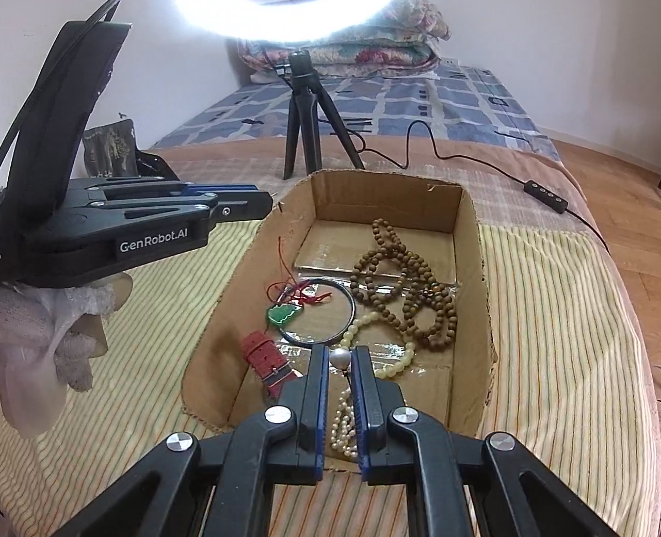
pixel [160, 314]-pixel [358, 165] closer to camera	Pixel [160, 314].
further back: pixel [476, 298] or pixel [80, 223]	Pixel [476, 298].
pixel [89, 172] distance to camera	49 cm.
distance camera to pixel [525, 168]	43 cm.
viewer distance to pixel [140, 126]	70 cm.
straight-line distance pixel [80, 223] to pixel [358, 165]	39 cm.
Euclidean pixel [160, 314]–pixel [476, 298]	29 cm.
